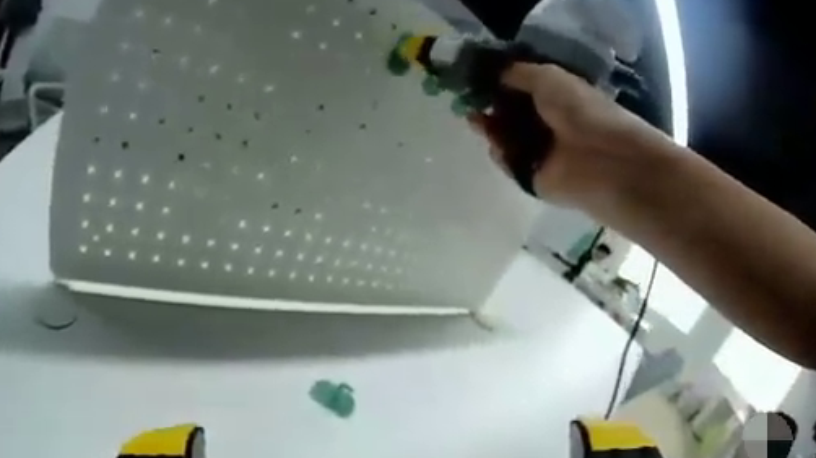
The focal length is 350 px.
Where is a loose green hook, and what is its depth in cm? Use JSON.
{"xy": [334, 398], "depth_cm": 30.9}
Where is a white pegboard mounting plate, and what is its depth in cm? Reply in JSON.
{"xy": [251, 129], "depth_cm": 26.3}
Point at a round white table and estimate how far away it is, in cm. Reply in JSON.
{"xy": [101, 356], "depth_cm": 21.1}
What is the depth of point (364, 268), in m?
0.445
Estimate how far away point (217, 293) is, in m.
0.343
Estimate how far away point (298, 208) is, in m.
0.339
